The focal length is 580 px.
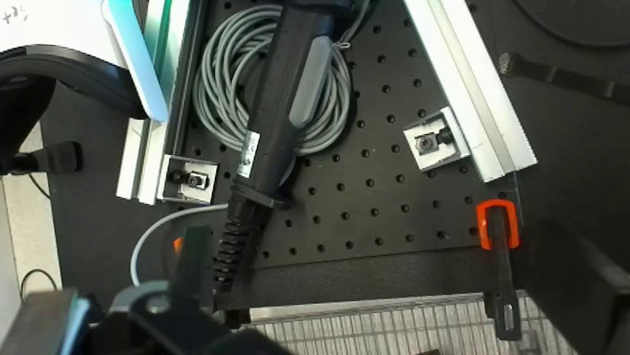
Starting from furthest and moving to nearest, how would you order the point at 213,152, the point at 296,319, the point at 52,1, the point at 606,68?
the point at 296,319 > the point at 213,152 > the point at 606,68 > the point at 52,1

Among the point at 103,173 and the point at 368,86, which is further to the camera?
the point at 103,173

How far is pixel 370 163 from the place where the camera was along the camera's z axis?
1.663ft

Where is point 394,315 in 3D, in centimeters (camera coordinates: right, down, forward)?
(15.9, 28.0, 119.4)

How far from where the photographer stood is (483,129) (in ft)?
1.474

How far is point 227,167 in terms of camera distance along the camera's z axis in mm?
534

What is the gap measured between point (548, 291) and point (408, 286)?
36.3cm

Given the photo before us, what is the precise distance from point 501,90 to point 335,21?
0.459ft

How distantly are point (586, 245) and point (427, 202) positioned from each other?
0.353m

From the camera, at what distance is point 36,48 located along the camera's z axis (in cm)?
40.6

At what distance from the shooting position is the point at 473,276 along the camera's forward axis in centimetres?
49.8

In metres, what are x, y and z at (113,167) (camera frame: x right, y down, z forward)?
(-0.204, -0.011, 0.574)

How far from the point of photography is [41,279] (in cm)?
152.2

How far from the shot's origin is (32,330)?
0.329 feet

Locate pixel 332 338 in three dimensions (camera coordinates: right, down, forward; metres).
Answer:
(0.035, 0.339, 1.230)

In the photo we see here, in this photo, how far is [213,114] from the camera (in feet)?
1.741

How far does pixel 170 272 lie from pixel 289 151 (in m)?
0.183

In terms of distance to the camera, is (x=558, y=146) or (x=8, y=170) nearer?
(x=558, y=146)

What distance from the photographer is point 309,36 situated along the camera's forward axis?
0.462 metres

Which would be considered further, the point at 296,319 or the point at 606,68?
the point at 296,319

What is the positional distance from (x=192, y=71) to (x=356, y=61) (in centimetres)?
14.8

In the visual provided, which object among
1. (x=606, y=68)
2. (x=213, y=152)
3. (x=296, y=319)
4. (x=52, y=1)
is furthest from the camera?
(x=296, y=319)

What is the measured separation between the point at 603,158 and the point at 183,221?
36.3 cm
